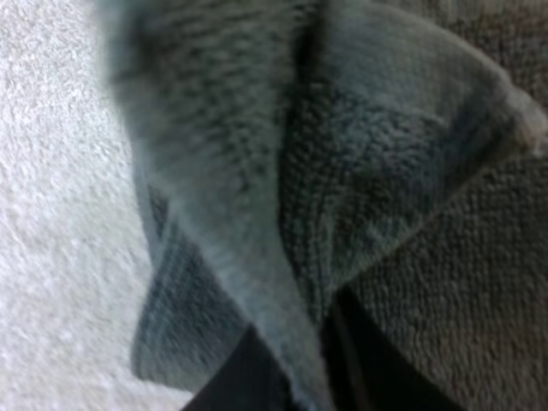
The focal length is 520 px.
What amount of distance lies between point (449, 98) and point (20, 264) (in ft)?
0.588

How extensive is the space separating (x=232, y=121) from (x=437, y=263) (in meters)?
0.071

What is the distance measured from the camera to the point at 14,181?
21.2 cm

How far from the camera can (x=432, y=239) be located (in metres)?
0.148

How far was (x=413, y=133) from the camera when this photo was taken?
13.2cm

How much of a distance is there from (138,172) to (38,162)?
0.152 feet

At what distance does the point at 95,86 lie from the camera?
0.194 m

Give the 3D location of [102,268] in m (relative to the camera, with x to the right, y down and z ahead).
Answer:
(-0.069, 0.021, 0.204)

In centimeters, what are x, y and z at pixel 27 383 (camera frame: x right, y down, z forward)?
(-10.8, 7.3, 22.5)

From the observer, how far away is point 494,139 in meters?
0.135

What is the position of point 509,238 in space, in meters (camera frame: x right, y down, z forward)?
(0.063, 0.007, 0.145)

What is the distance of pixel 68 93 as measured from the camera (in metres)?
0.198

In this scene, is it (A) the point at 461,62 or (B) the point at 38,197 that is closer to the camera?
(A) the point at 461,62

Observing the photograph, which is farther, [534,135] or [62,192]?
[62,192]

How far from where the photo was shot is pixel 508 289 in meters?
0.146

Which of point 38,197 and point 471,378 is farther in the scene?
point 38,197

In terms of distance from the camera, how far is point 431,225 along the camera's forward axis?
0.147 metres

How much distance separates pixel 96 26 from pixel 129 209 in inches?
2.66

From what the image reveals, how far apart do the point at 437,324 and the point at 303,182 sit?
2.35 inches

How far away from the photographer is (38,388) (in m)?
0.223

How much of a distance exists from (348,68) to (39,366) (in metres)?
0.180
